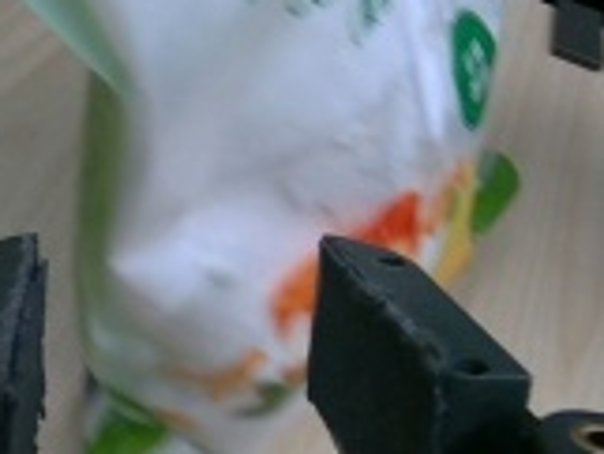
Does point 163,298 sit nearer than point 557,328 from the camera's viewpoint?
Yes

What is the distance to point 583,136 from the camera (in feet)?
1.090

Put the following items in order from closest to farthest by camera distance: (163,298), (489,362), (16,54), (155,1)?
(489,362) < (155,1) < (163,298) < (16,54)

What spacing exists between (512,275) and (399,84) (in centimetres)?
13.1

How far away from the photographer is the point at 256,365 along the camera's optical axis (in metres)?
0.149

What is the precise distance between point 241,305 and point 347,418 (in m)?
0.050

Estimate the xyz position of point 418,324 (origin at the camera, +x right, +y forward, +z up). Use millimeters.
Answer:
(11, 85, -10)

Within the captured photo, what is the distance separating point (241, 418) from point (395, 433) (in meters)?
0.074

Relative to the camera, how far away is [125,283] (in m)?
0.132

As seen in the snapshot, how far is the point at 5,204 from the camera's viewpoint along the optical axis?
0.214m

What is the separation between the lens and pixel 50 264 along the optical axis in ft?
0.680

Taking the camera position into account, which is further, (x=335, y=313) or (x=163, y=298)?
(x=163, y=298)

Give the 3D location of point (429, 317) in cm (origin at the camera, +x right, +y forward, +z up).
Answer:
(1.2, 8.8, -0.9)

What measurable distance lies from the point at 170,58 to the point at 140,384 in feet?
0.205

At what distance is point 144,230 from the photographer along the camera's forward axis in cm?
13.1

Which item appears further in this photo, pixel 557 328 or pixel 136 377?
pixel 557 328

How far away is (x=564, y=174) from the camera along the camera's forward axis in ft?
1.026

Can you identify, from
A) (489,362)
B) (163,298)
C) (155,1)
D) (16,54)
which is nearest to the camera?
(489,362)

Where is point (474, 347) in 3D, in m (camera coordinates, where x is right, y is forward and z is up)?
(0.016, 0.083, -0.011)

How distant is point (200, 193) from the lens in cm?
13.5

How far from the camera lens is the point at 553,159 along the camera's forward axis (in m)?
0.316

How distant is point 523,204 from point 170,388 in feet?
0.577

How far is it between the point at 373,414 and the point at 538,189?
225 millimetres
